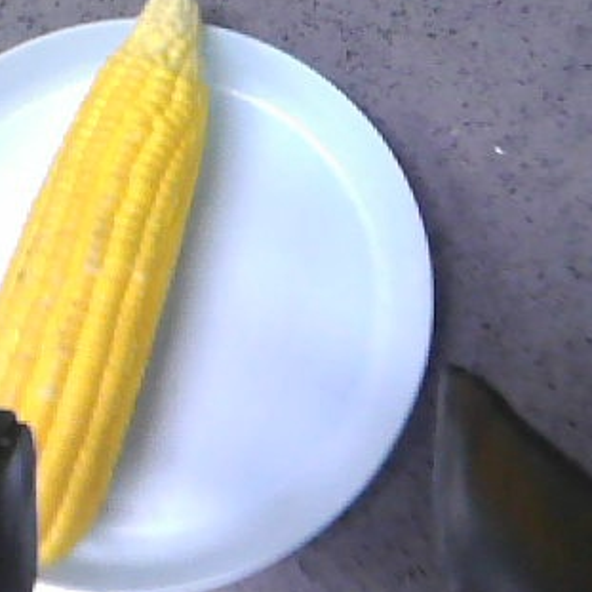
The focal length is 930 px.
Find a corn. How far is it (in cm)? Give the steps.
Position in the image: (65, 351)
Edges: (19, 241), (165, 290)
Span in the image = √((165 - 19)² + (290 - 241)²) = 154 px
True span ≈ 4.4 cm
Distance from the camera = focal length · true span / span in the image = 930 · 4.4 / 154 = 26.6 cm
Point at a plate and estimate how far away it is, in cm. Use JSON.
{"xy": [290, 360], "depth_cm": 29.9}
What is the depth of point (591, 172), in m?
0.313
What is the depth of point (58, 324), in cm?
25.4
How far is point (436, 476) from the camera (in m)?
0.117
